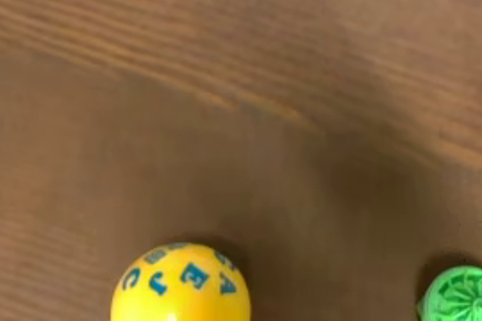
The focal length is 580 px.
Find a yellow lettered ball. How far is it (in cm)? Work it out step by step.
Location: (179, 304)
Edge pixels: (111, 313), (249, 313)
Size in pixels = 249 - 111 = 138 px
Physical size ≈ 6.2 cm
Depth = focal length × physical size / size in pixels = 580 × 6.2 / 138 = 26.1 cm
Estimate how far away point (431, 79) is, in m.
0.40
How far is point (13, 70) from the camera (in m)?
0.36
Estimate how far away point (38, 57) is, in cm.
36.8
